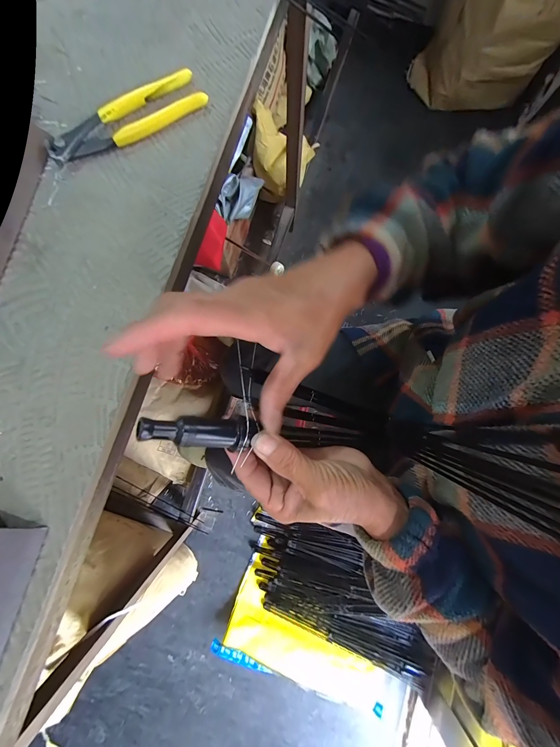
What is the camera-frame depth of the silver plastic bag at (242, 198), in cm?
90.9
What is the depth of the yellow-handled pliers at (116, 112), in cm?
30.4
